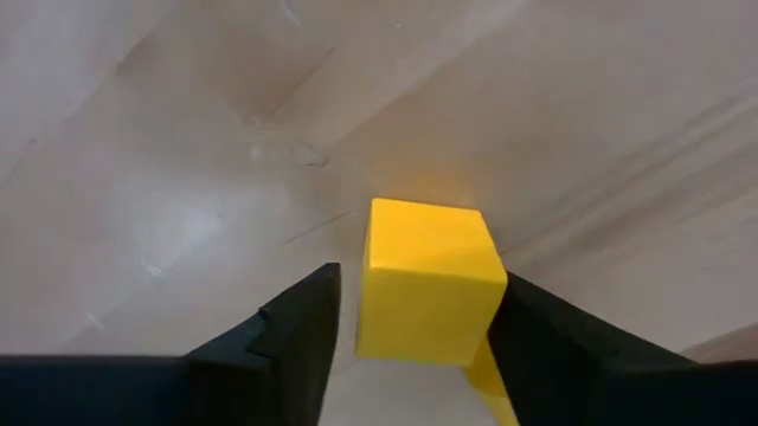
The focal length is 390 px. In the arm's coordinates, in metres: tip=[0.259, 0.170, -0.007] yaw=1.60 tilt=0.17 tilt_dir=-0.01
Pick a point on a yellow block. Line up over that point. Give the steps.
Yellow block: pixel (429, 278)
Spot straight below the gripper: (416, 283)
Error right in the picture: about 0.001 m
Error up in the picture: about 0.020 m
Picture right, in the arm's axes = (cos(yaw), sin(yaw)) = (cos(1.60), sin(1.60)) = (-0.029, 1.000)
Picture up, in the arm's axes = (-sin(yaw), cos(yaw)) = (-1.000, -0.029)
Move = error right * picture right + error up * picture up = 0.001 * (-0.029, 1.000) + 0.020 * (-1.000, -0.029) = (-0.020, 0.000) m
New position = tip + move = (0.259, 0.170) + (-0.020, 0.000) = (0.239, 0.170) m
Length of the move = sqrt((-0.020)^2 + 0.000^2) = 0.02000 m
Lined up before the move (within 0.02 m)? 0.02000 >= 0.02, so no
